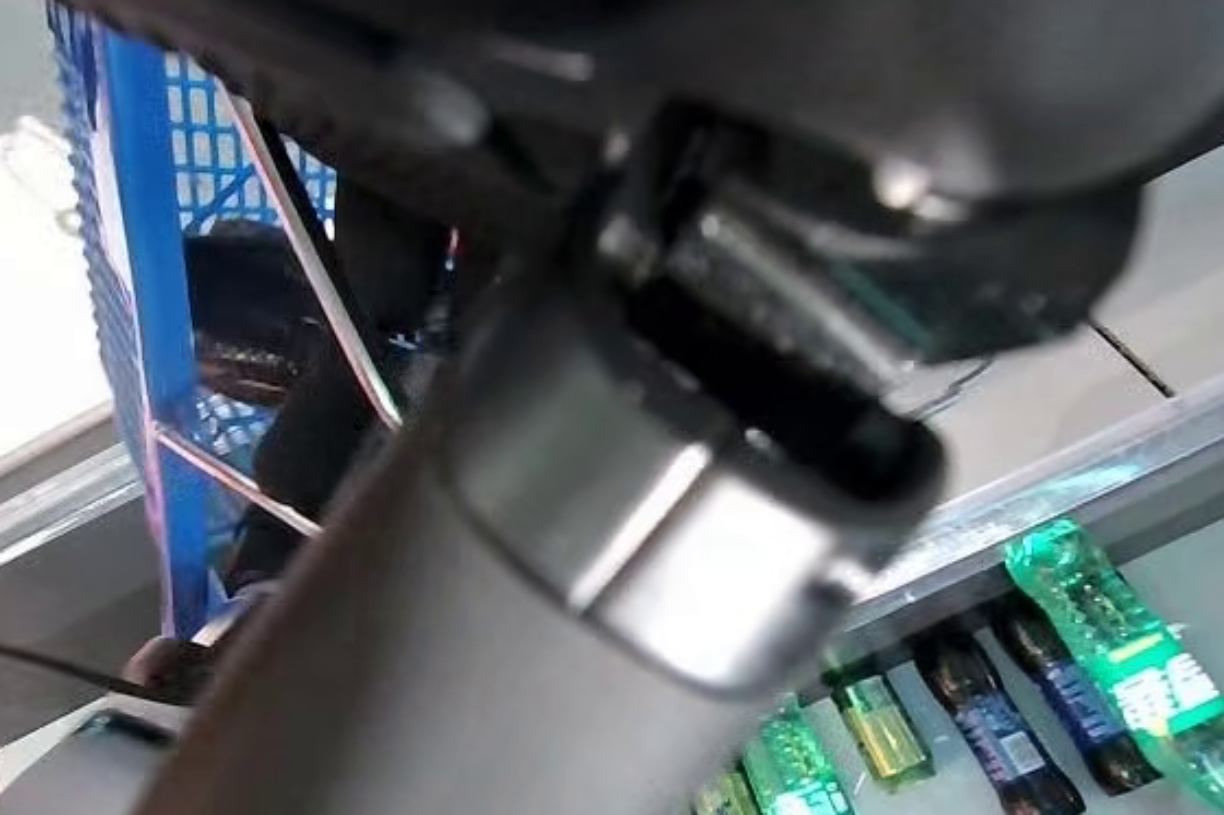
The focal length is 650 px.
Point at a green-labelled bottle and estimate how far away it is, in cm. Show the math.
Pixel: (1166, 695)
Edge pixels: (1125, 722), (1201, 666)
Span in pixels = sqrt((1201 - 1125)**2 + (722 - 666)**2) = 94 px
True span ~ 5.5 cm
Distance = focal length * true span / span in pixels = 650 * 5.5 / 94 = 38.0 cm
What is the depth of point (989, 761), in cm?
58.0
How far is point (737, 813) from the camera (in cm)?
61.5
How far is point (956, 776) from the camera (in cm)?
61.6
